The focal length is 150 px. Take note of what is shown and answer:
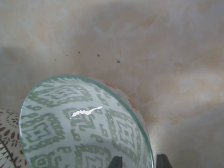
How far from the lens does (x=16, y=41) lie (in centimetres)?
20.2

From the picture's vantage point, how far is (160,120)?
0.149 meters

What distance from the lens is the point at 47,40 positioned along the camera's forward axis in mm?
180

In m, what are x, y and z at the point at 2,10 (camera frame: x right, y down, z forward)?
(-0.131, -0.085, 0.197)

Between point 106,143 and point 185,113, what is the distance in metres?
0.080

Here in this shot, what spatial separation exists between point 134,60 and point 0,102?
0.720 ft

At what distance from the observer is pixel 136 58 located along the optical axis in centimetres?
14.0

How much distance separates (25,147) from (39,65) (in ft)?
0.298

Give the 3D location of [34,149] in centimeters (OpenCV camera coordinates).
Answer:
(-6.5, 5.2, 14.4)

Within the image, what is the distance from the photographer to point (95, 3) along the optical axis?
0.141 m

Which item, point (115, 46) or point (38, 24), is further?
point (38, 24)

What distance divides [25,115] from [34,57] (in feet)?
0.271

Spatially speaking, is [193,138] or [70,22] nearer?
[193,138]

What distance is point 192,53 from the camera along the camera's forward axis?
116 millimetres

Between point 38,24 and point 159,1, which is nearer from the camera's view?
point 159,1

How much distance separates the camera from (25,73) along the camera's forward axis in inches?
8.30

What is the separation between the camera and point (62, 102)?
0.453ft
